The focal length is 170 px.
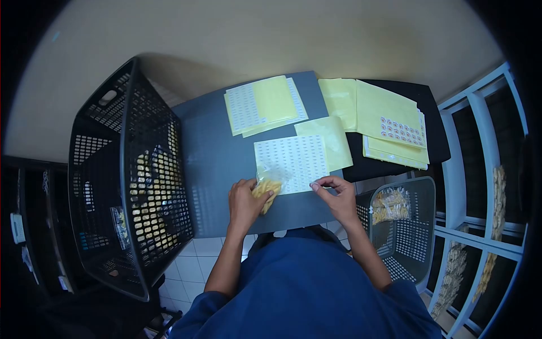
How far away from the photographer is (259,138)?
1.681ft

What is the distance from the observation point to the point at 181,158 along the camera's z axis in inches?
21.07

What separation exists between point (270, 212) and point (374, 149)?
410 mm

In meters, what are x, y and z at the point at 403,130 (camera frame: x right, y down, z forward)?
(0.529, -0.192, 0.500)

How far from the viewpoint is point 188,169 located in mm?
534

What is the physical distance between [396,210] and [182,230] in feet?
3.339

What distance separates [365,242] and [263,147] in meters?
0.377

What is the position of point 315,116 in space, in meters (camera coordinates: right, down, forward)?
(0.147, -0.193, 0.488)

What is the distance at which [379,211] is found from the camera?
0.784m

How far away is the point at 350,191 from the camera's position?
34.2 cm

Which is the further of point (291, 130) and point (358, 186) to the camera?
point (358, 186)

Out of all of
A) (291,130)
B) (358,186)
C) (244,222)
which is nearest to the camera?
(244,222)

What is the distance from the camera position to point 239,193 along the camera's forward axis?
0.399 m

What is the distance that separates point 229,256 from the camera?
0.363 meters

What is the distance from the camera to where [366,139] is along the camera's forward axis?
1.722 feet

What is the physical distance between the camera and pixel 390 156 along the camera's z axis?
1.628ft

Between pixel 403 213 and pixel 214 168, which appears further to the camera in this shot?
pixel 403 213

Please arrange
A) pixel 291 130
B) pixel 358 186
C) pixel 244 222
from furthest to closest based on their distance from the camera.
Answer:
pixel 358 186 > pixel 291 130 > pixel 244 222

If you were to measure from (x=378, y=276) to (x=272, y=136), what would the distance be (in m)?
0.477

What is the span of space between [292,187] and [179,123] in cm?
45.3

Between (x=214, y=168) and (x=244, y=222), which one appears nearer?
(x=244, y=222)

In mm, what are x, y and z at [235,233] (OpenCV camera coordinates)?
(-71, 121, 376)

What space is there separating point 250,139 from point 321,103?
0.251 metres
